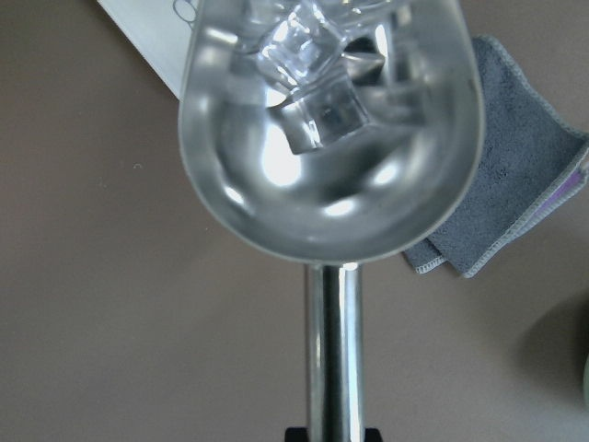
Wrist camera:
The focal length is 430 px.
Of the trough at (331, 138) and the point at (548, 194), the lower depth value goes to the trough at (331, 138).
